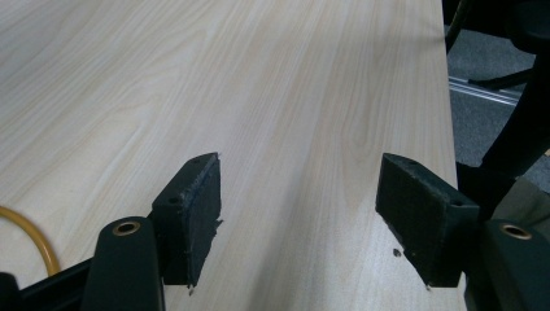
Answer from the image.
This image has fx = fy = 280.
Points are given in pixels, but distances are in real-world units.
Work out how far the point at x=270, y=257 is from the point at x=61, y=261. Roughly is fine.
115 millimeters
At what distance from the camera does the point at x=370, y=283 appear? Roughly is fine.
158 millimeters
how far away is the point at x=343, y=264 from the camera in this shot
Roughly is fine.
162 millimeters
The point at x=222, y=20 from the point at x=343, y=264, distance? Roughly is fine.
258 millimeters
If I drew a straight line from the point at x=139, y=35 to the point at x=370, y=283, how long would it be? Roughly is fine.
282 millimeters
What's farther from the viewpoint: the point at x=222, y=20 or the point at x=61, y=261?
the point at x=222, y=20
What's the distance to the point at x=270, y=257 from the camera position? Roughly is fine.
162 millimeters
